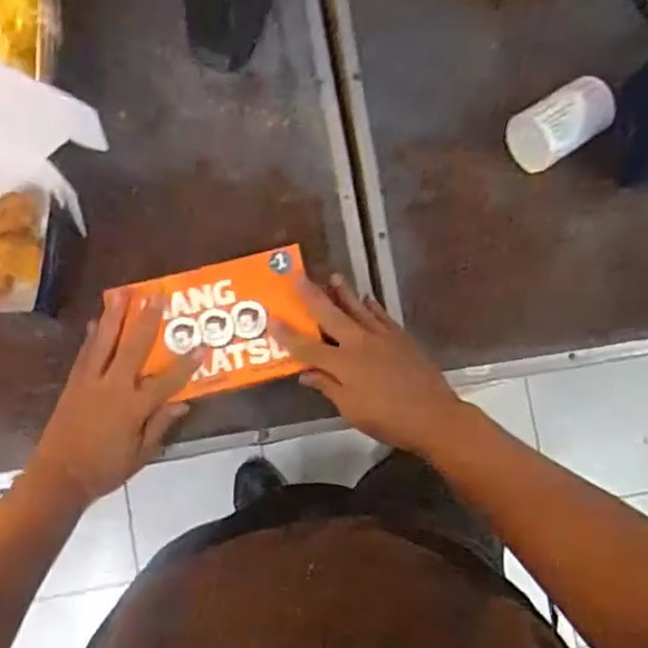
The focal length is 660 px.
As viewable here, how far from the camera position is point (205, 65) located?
2.174 ft

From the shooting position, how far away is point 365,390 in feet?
1.820

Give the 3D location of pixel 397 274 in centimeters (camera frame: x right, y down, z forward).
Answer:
(7.0, -4.6, 65.9)

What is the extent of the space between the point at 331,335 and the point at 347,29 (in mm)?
323

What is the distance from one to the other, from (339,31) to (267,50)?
2.94 inches

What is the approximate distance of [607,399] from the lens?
1521 mm

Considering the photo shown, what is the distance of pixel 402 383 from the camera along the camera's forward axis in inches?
21.56

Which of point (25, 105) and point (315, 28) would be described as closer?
point (25, 105)

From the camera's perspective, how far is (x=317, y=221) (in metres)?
0.647

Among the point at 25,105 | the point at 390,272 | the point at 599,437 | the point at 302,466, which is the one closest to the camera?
the point at 25,105

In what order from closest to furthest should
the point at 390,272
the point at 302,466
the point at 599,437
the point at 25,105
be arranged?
1. the point at 25,105
2. the point at 390,272
3. the point at 302,466
4. the point at 599,437

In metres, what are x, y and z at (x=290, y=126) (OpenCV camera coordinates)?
(-0.035, -0.188, 0.654)

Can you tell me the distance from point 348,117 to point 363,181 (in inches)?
2.66

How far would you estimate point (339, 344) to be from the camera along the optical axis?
1.850 feet

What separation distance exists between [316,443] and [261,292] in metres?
0.782

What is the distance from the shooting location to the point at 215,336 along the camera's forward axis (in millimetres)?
562

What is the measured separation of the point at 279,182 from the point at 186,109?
0.375 feet

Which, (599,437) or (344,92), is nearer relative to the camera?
(344,92)

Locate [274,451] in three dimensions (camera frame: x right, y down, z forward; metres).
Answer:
(-0.107, 0.271, 1.358)

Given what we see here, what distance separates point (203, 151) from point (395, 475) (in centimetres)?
45.9

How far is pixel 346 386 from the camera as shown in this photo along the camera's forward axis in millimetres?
557

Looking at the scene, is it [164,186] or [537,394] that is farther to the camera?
[537,394]

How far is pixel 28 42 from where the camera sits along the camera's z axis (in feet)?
1.959
